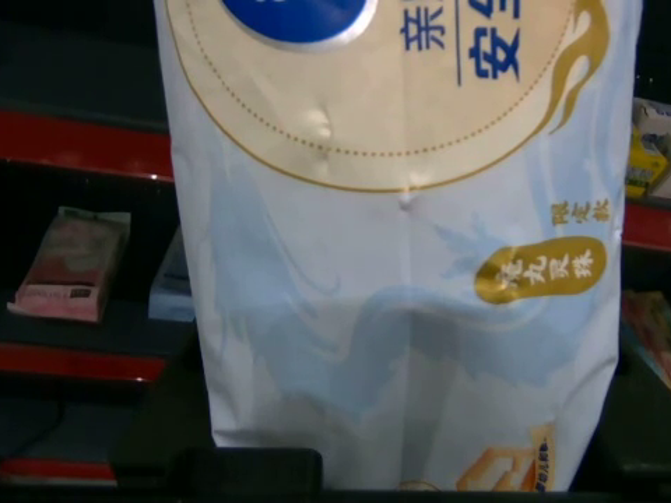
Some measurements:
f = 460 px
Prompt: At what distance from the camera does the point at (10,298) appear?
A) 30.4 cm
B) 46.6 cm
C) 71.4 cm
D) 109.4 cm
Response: C

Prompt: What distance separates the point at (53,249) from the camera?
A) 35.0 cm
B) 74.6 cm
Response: B

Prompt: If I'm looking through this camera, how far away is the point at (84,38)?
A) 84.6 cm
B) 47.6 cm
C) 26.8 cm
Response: B

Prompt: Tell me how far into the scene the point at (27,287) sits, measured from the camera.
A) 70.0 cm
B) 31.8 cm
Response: A

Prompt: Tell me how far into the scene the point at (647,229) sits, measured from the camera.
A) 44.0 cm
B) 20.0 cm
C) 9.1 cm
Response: A

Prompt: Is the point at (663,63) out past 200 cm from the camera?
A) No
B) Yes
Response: A

